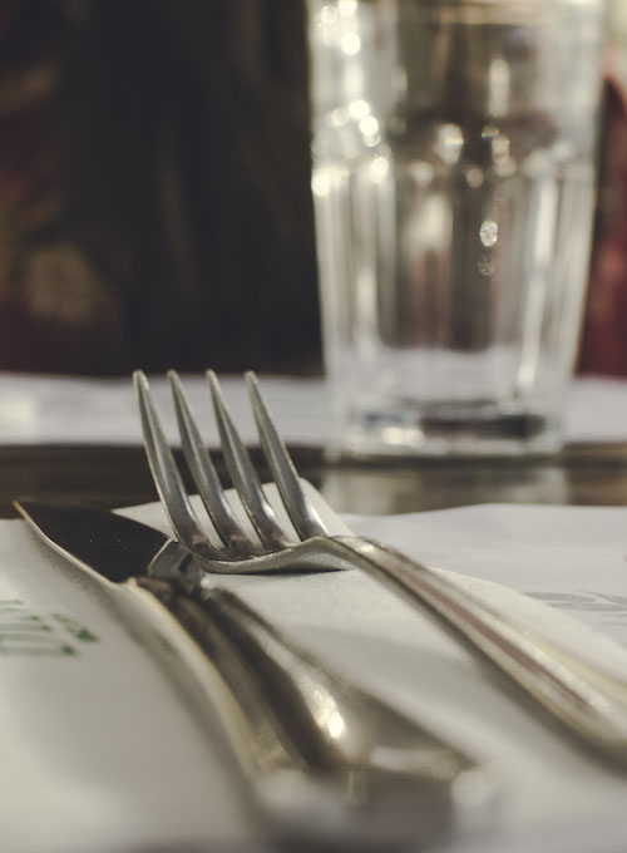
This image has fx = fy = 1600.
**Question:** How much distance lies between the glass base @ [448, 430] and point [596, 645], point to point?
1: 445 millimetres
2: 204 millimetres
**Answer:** 2: 204 millimetres

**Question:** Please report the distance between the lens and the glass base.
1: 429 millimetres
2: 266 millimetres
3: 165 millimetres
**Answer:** 1: 429 millimetres

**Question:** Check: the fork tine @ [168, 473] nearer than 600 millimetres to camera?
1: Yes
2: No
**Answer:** 1: Yes

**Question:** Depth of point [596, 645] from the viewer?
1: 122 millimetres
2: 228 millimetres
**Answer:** 2: 228 millimetres

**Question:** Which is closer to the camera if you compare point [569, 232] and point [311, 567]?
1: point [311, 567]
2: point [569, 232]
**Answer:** 1: point [311, 567]

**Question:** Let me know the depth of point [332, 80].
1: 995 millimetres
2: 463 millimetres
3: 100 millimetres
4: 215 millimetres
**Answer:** 2: 463 millimetres

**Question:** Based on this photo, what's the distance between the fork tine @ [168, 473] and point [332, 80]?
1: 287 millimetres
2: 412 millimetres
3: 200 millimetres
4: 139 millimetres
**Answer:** 3: 200 millimetres

